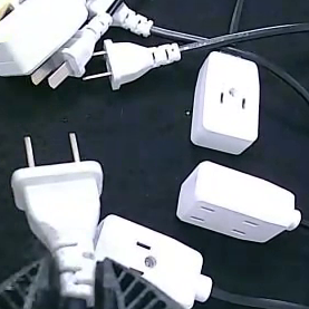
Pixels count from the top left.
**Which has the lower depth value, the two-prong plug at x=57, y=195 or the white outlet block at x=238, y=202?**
The two-prong plug

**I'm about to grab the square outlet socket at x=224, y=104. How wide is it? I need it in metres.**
0.032 metres

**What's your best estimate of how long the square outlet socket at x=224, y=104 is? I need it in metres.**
0.051 metres

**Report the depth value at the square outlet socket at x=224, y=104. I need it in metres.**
0.251 metres

